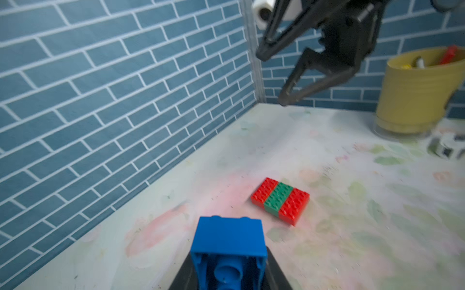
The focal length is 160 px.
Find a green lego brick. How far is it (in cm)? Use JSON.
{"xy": [278, 196], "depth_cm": 31.3}
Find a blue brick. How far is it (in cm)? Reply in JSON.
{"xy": [110, 51], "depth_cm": 40.9}
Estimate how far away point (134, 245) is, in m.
0.382
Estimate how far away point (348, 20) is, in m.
0.148
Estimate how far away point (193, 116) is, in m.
0.612
